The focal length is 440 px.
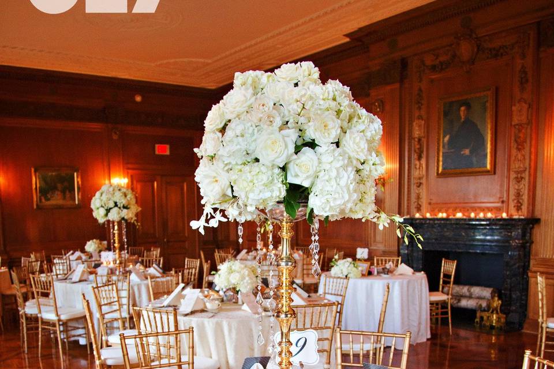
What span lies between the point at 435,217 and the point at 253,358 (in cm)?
618

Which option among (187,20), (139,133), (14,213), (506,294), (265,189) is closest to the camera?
(265,189)

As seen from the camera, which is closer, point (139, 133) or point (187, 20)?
point (187, 20)

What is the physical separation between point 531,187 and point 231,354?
5.16 m

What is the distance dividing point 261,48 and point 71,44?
3.85m

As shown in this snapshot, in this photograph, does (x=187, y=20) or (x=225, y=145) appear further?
(x=187, y=20)

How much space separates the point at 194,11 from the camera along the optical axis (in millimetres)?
7520

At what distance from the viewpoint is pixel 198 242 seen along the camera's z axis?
12.1 meters

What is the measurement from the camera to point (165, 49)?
9.47 m

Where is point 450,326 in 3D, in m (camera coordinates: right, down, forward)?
(2.53, 2.06, 6.47)

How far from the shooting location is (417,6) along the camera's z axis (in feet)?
24.4

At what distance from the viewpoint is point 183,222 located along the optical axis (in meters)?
11.9

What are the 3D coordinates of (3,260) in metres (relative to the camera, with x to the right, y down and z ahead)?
(-5.72, 1.59, 9.28)

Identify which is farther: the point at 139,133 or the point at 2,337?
the point at 139,133

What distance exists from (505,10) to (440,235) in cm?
359

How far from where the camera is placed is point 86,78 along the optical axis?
1050cm

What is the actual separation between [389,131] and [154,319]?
242 inches

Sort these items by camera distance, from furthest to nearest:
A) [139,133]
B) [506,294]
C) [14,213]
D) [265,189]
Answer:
[139,133] → [14,213] → [506,294] → [265,189]

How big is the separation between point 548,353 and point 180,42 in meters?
8.12

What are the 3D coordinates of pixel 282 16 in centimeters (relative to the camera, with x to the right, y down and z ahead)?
(10, -296, 782)

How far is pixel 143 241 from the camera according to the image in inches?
442

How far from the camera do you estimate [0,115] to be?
9.53 m

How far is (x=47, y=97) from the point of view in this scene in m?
10.1
